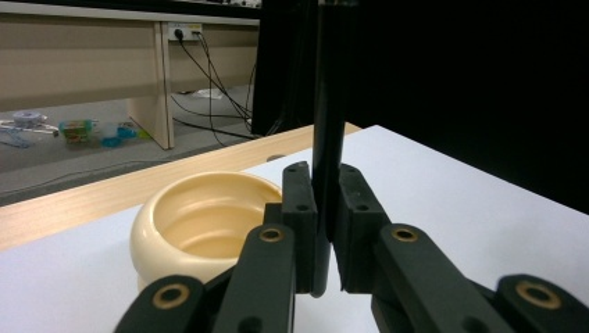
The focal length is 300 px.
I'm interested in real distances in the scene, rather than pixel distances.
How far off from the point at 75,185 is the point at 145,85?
561 mm

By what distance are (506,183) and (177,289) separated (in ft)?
1.758

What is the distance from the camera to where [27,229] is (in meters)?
0.297

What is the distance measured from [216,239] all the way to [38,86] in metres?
1.445

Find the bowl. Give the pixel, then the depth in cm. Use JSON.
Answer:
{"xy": [200, 222], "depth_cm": 21.9}

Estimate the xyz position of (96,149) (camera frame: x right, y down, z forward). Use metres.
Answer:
(-1.086, -0.098, 1.642)

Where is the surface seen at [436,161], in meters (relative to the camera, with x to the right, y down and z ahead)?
(0.238, -0.009, 0.504)

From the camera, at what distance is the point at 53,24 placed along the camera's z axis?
1.149 m

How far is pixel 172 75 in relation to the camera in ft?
5.016

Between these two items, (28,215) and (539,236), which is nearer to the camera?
(28,215)

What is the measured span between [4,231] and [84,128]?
1.646 meters

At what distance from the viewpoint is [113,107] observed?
2105mm

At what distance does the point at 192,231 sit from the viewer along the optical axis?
215mm

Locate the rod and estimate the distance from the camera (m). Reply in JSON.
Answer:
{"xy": [328, 104], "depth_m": 0.081}

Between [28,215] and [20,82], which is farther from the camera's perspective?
[20,82]

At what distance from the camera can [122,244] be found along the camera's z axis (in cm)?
27.1

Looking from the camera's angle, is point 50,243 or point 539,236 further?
point 539,236

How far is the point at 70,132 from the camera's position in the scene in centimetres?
163.2

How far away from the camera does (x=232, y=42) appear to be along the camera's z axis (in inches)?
64.04
